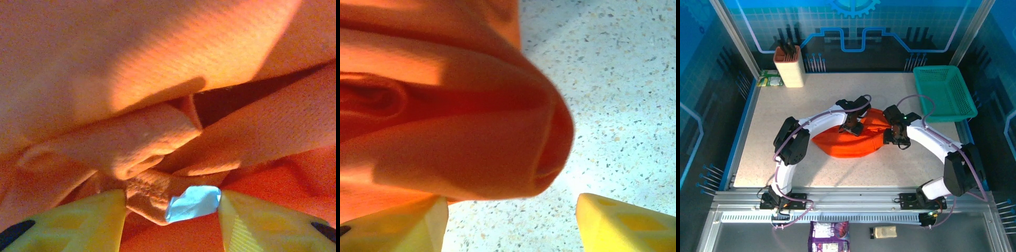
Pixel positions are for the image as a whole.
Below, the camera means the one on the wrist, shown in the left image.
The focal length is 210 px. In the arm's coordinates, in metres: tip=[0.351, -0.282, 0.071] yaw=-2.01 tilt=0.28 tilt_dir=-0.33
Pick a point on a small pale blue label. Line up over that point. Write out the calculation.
Small pale blue label: at (192, 203)
Where the gripper would land: (170, 201)
Gap right in the picture ≈ 0.010 m
Gap up in the picture ≈ 0.000 m
Picture right, in the arm's axes = (cos(yaw), sin(yaw)) = (cos(-2.01), sin(-2.01)) = (-0.425, -0.905)
Picture up, in the arm's axes = (-sin(yaw), cos(yaw)) = (0.905, -0.425)
Move = gap right × picture right + gap up × picture up = 0.010 × (-0.425, -0.905) + 0.000 × (0.905, -0.425) = (-0.004, -0.009) m
Target = tip + move = (0.351, -0.282) + (-0.004, -0.009) = (0.347, -0.291) m
Distance to move = √((-0.004)² + (-0.009)²) = 0.010 m
Already lined up (within 0.02 m)? 0.010 < 0.02, so yes
